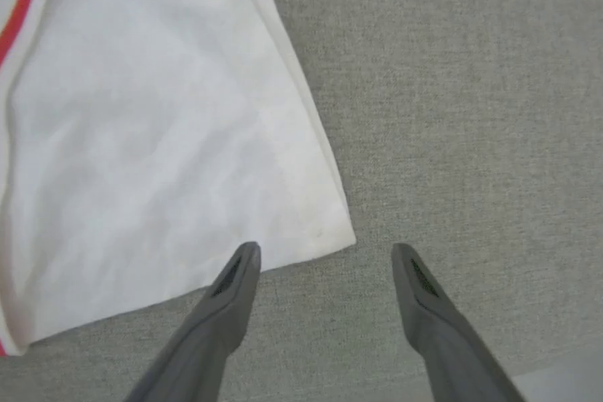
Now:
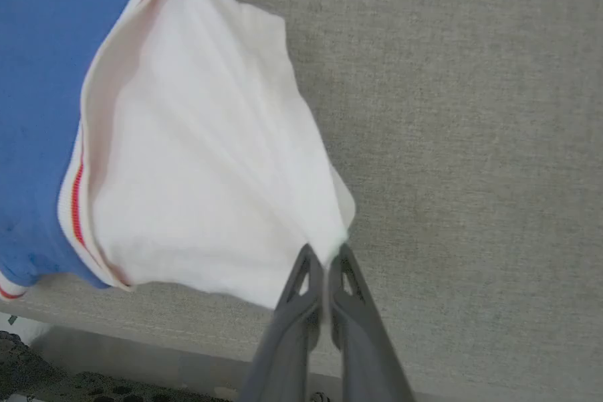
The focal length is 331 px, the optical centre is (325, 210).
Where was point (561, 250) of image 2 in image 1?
[502, 209]
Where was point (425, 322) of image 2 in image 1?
[384, 322]
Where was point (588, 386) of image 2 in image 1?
[552, 342]
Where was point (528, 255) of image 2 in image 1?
[473, 221]
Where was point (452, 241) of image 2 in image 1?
[396, 221]
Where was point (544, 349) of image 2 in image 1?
[506, 317]
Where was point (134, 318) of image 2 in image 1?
out of view
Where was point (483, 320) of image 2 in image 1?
hidden
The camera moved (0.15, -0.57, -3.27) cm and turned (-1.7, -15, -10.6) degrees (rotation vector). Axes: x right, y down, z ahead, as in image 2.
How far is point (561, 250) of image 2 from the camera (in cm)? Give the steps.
Same point in image 1: (502, 209)
Lens distortion: small
With the camera's turn undone = (502, 209) rotated by (1.7, 15, 10.6) degrees = (632, 246)
Parallax in x = 632 - 561 = 71 px
Pixels from centre = 632 - 325 = 307 px
Depth = (focal length * move right - pixels from centre * move ahead) / parallax = (331 * 0.15 - 307 * (-3.27)) / 71 = (49.65 - (-1003.89)) / 71 = 1053.54 / 71 = 14.8 cm
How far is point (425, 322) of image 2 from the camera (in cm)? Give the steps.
Same point in image 1: (384, 322)
Lens distortion: small
With the camera's turn undone = (384, 322) rotated by (1.7, 15, 10.6) degrees = (455, 337)
Parallax in x = 455 - 425 = 30 px
Pixels from centre = 455 - 325 = 130 px
Depth = (focal length * move right - pixels from centre * move ahead) / parallax = (331 * 0.15 - 130 * (-3.27)) / 30 = (49.65 - (-425.1)) / 30 = 474.75 / 30 = 15.8 cm
